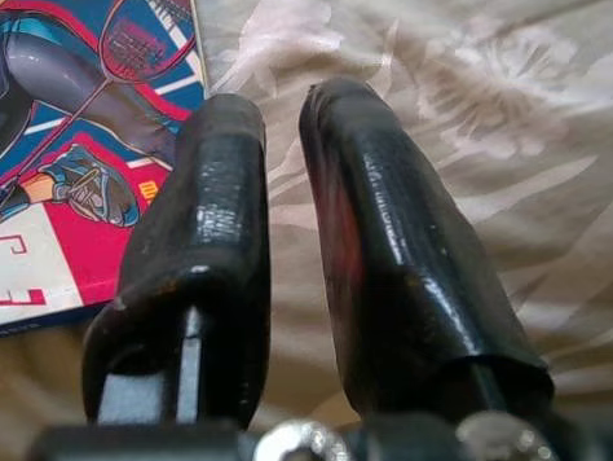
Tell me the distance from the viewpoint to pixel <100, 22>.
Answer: 19.3 cm
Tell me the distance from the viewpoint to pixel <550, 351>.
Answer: 17.7 cm
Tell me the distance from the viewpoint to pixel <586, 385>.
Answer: 18.4 cm
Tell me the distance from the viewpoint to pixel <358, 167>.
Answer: 7.6 cm
